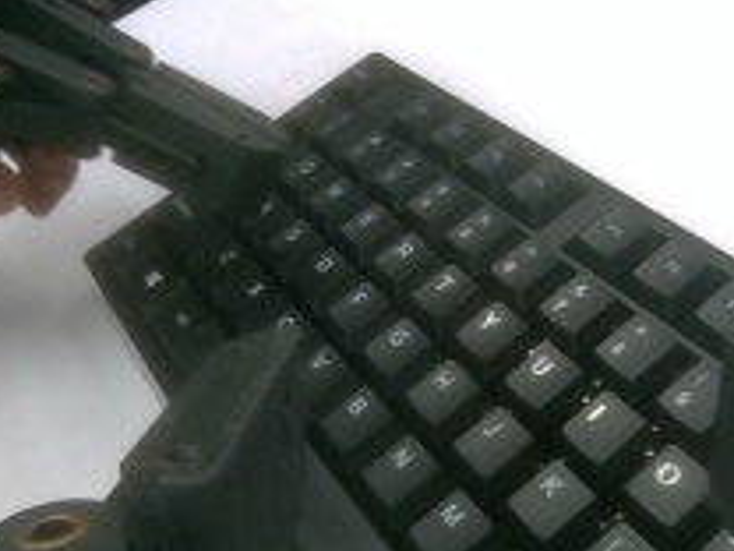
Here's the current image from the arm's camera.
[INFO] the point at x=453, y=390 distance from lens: 0.175 m
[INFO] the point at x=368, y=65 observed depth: 0.281 m
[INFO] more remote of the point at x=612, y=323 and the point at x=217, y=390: the point at x=612, y=323
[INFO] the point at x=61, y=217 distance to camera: 0.314 m
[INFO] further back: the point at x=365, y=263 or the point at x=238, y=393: the point at x=365, y=263
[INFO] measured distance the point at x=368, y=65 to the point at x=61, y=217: 0.135 m
